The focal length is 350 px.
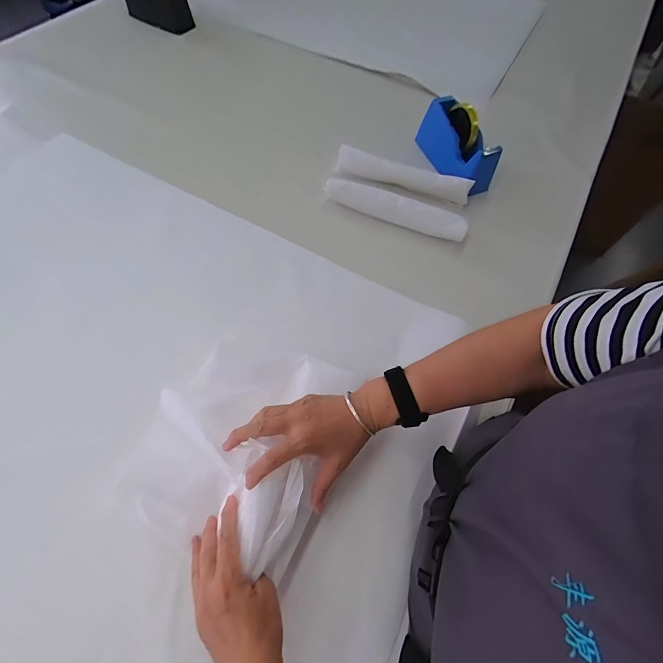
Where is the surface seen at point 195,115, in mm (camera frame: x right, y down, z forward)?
(-478, -757, 1229)

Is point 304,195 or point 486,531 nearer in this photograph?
point 486,531

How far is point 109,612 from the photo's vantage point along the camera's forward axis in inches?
16.42

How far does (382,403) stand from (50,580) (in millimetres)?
456

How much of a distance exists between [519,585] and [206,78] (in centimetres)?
146.3

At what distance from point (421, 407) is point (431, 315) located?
25.4 cm

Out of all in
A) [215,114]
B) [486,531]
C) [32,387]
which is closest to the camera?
[486,531]

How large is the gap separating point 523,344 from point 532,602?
0.228 meters

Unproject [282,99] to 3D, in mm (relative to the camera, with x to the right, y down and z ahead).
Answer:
(-170, -812, 1226)

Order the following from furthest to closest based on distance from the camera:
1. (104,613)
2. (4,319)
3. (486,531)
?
1. (4,319)
2. (104,613)
3. (486,531)

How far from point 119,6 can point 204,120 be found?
0.343m

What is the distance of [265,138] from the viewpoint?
4.392 ft

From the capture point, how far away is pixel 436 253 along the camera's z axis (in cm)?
71.7

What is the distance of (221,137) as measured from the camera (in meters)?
1.311

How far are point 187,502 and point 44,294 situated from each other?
47.4 cm

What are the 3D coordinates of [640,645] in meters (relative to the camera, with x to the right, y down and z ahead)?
(0.133, 0.135, 0.151)

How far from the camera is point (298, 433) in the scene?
381mm

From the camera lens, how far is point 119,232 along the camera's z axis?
67.1cm

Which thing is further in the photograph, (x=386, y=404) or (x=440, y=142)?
(x=440, y=142)

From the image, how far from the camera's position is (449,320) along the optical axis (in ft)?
1.981

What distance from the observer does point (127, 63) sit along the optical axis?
3.553 ft

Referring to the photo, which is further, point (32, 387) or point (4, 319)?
point (4, 319)

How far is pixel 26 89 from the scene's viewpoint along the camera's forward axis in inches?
34.27
